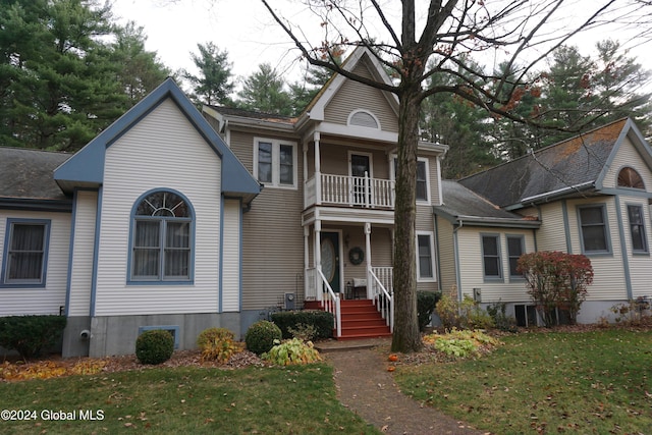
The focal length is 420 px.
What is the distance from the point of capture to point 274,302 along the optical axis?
13430 millimetres

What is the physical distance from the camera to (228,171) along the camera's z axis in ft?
37.9

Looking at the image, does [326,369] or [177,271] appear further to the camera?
[177,271]

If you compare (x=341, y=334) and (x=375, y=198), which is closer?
(x=341, y=334)

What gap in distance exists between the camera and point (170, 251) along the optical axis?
35.6ft

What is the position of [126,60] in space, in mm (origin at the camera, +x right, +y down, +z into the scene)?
(-12733, -10030, 26969)

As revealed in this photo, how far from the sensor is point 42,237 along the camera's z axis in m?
11.0

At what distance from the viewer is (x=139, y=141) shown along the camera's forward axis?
11.0 m

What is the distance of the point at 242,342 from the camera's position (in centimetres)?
1048

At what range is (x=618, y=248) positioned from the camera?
14914mm

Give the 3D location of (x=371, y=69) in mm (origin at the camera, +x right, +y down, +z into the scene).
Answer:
(1656, -5395, 15406)

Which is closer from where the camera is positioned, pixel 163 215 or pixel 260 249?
pixel 163 215

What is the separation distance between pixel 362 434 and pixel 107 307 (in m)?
7.31

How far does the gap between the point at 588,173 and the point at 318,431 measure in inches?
573

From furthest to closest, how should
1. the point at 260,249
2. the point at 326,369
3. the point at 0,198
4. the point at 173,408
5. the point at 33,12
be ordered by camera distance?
the point at 33,12 → the point at 260,249 → the point at 0,198 → the point at 326,369 → the point at 173,408

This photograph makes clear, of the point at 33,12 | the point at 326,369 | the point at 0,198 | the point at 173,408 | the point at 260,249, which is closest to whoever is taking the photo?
the point at 173,408

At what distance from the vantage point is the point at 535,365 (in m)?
8.45

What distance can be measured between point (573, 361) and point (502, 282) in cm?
746

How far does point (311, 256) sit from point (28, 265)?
8028mm

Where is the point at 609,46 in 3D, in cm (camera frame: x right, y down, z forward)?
(642, -387, 954)

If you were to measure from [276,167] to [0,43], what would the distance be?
17020mm

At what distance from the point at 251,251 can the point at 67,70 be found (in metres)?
15.8

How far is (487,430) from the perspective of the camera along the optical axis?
544 cm
